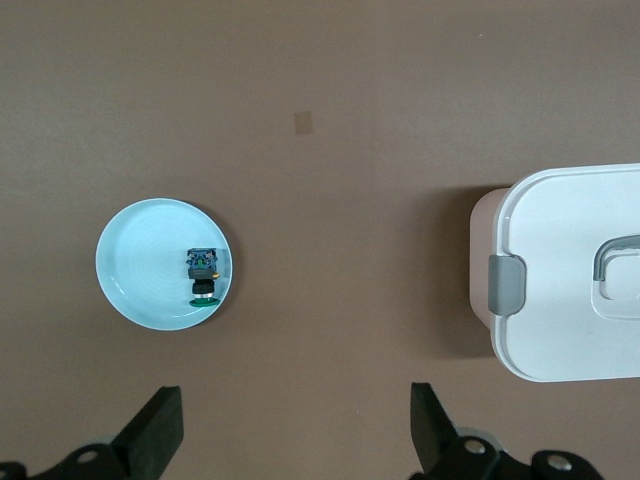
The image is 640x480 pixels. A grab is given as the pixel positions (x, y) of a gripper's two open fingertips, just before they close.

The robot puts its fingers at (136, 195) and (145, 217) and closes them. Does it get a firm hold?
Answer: Yes

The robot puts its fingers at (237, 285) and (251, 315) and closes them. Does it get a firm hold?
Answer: No

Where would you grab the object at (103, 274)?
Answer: [[185, 294], [205, 325]]

